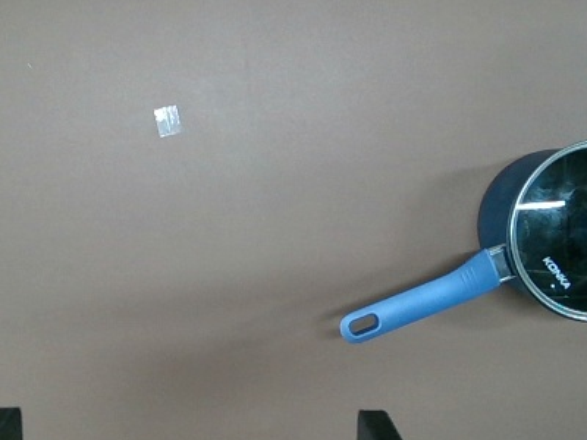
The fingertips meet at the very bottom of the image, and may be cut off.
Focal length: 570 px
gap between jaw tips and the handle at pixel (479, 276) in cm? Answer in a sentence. The gap is 43.5 centimeters.
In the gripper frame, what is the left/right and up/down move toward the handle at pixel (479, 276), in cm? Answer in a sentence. Shift 24.3 centimeters right and 3.5 centimeters down.
